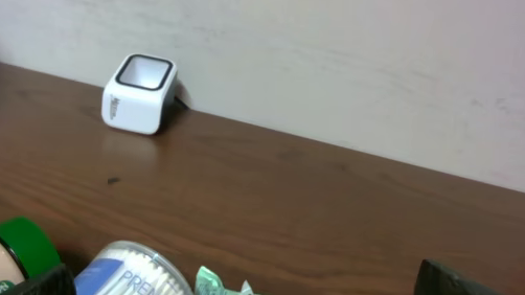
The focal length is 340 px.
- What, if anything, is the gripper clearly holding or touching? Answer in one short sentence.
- The gripper isn't clearly holding or touching anything.
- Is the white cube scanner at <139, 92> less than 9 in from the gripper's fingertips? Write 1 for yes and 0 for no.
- 0
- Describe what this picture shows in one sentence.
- A dark brown wooden surface against a pale wall holds a white boxy device with a dark square panel near the back, with a white and blue cylindrical container, a round green-rimmed item and a small teal-green piece partly visible at the front, and dark shapes at the lower corners.
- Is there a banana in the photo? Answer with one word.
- No
